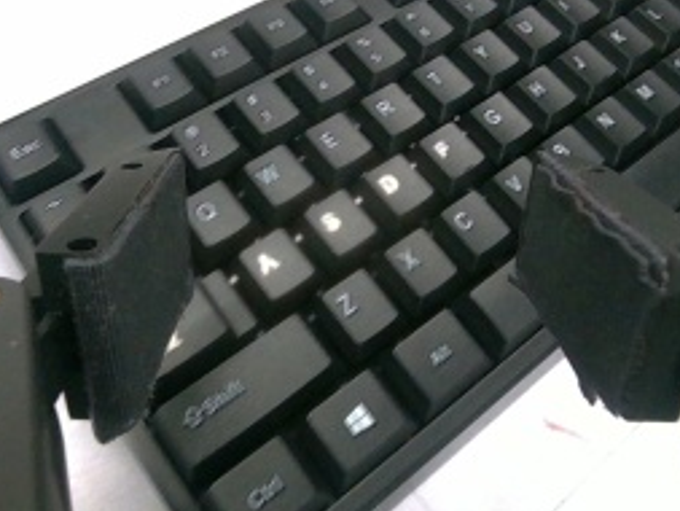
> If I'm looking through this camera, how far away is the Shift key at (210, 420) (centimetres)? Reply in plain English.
The z-distance from the camera to the Shift key at (210, 420) is 11.8 cm.
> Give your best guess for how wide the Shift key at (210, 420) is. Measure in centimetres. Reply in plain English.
The span of the Shift key at (210, 420) from edge to edge is 1.6 cm.
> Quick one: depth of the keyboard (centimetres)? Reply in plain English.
Along the camera's viewing axis, the keyboard is 17.6 cm out.
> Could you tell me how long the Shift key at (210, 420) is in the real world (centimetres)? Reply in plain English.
The length of the Shift key at (210, 420) is about 3.8 cm.
